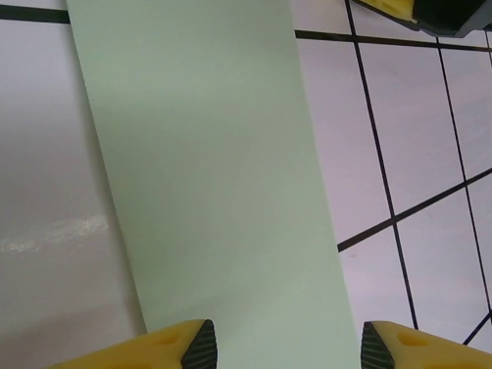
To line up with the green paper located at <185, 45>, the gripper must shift left.
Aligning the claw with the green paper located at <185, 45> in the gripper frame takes 0.036 m left and 0.060 m up.
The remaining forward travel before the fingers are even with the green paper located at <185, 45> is 0.077 m.
